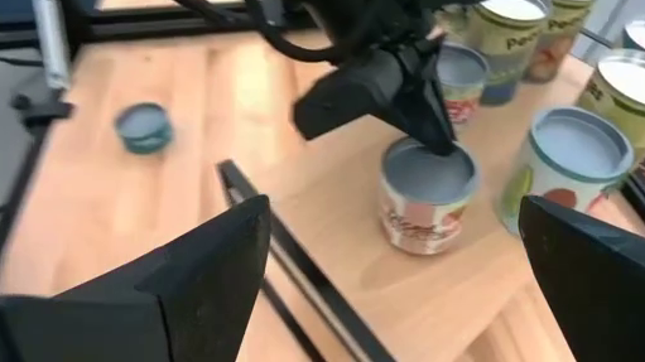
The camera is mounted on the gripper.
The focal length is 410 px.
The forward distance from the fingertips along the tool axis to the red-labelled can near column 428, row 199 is 13.7 cm.
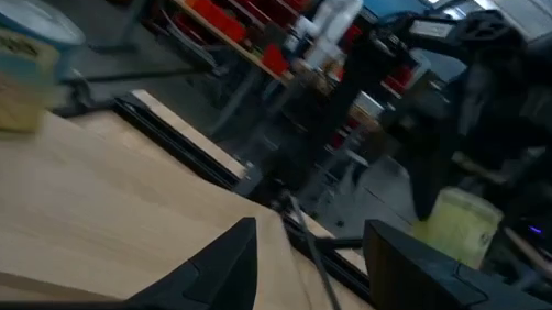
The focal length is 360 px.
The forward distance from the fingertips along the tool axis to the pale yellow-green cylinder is 17.6 cm.
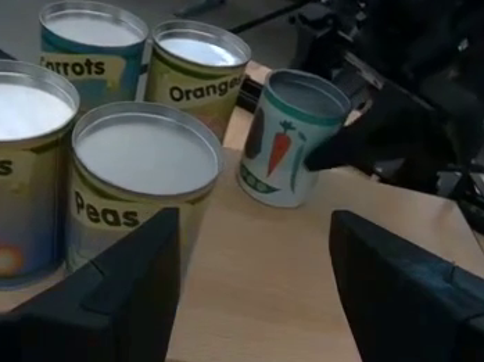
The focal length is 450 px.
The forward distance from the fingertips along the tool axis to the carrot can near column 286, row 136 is 19.7 cm.
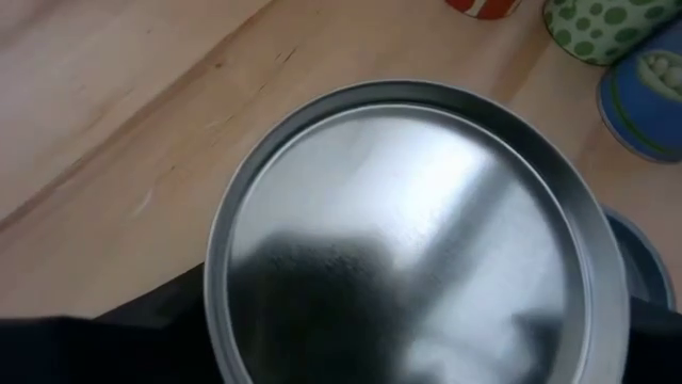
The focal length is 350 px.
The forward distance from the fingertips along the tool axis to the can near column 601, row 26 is 11.3 cm.
